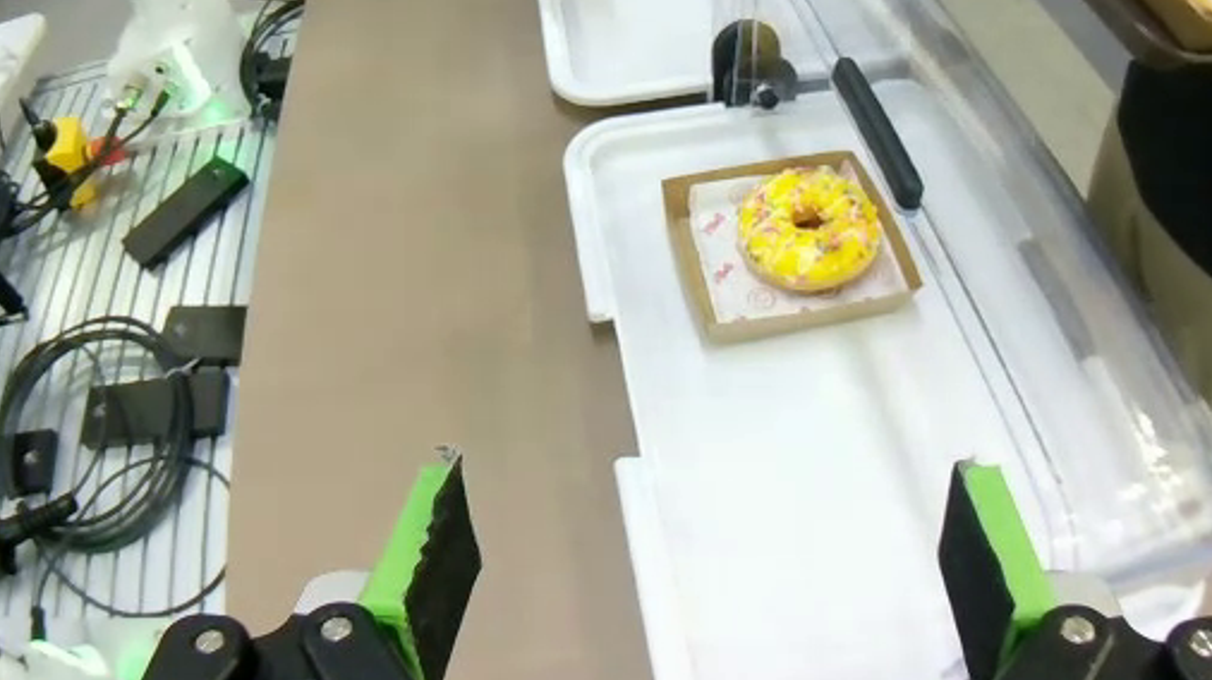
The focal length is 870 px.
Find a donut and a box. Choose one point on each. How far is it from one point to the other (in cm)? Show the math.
Donut: at (813, 235), depth ≈ 55.5 cm
Box: at (674, 190), depth ≈ 59.5 cm
Difference across the image ≈ 9.4 cm
Depth difference = 59.5 − 55.5 = 4.0 cm
Total distance = √(difference across the image² + depth difference²) = √(9.4² + 4.0²) = 10.2 cm
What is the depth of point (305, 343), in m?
0.552
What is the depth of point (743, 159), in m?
0.629
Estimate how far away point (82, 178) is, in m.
0.822
